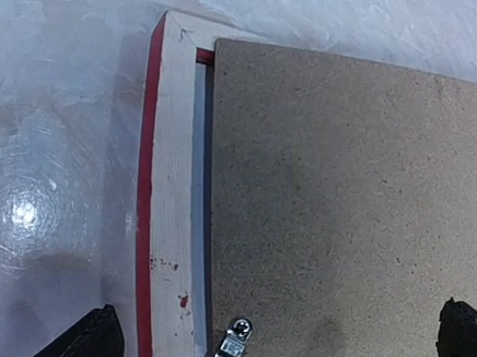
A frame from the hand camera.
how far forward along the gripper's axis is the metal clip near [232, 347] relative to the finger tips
0.012 m

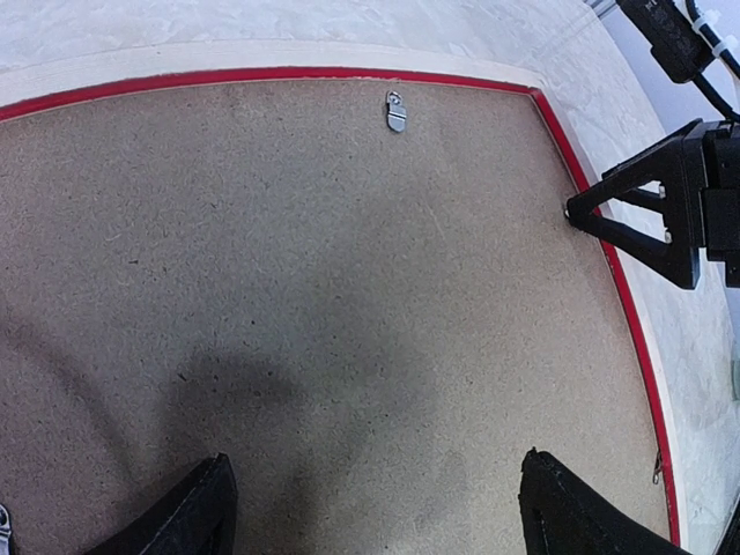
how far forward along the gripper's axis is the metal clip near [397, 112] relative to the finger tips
0.113 m

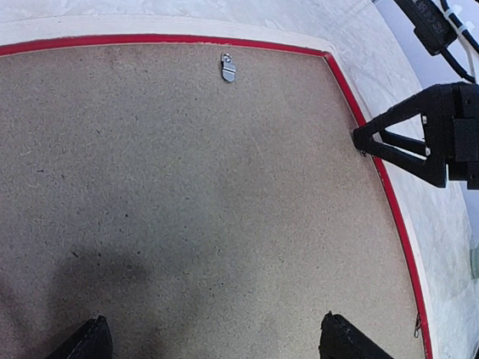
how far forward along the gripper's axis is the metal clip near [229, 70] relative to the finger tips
0.117 m

